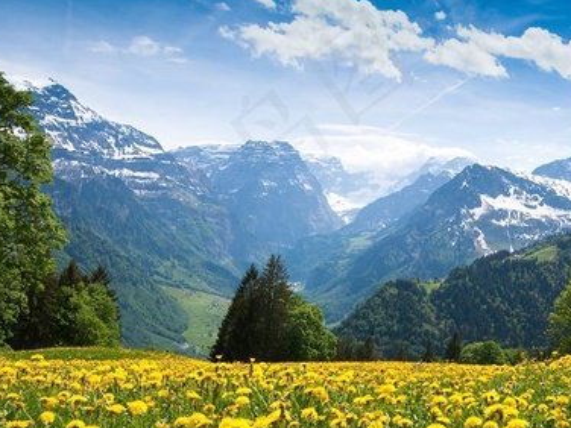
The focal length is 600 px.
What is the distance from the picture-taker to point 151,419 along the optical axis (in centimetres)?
530

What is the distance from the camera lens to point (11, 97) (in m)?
34.4

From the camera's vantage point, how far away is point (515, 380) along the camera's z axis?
10289 mm

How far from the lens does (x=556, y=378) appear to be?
395 inches

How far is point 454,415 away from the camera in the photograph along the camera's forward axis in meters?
5.58

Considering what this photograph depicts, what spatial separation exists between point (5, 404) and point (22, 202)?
2874cm

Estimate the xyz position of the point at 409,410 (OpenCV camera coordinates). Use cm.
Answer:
(131, 209, 612)

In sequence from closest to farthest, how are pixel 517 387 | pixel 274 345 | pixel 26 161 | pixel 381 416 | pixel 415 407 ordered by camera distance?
pixel 381 416
pixel 415 407
pixel 517 387
pixel 26 161
pixel 274 345

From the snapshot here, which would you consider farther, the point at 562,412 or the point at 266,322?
the point at 266,322

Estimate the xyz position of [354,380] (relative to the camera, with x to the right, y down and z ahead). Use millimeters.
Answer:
(1069, 2565, 8978)

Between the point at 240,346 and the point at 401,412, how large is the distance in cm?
6982

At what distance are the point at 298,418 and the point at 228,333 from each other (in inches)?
2851

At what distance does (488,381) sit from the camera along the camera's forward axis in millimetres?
9514

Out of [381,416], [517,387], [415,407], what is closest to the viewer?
[381,416]

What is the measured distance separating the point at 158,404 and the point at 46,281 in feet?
248

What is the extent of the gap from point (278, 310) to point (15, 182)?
153ft

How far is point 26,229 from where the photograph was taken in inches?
1240

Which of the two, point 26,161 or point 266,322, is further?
point 266,322

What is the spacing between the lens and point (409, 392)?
7713 mm

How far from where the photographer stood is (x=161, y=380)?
7172 millimetres

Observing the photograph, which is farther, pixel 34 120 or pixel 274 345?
pixel 274 345

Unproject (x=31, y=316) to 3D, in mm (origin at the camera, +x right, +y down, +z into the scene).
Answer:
(-30686, 12574, 73249)

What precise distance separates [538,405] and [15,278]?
31.0 m
